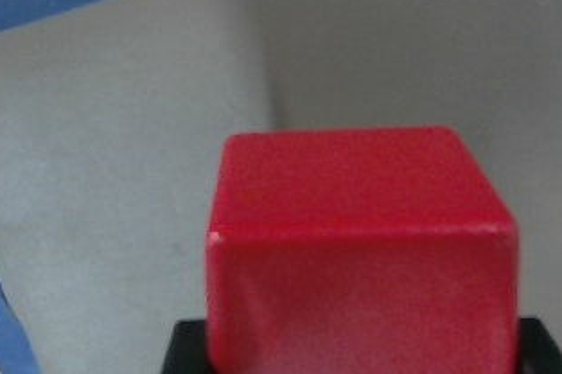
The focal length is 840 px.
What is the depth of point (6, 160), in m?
0.20
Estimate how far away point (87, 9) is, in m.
0.20
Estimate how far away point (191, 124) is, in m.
0.20
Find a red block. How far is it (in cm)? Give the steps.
Location: (365, 243)
Endpoints: (209, 313), (515, 307)
Span in the image = √((515 − 209)² + (313 − 307)²) = 306 px
True span ≈ 4.9 cm
Distance = focal length × true span / span in the image = 840 × 4.9 / 306 = 13.5 cm
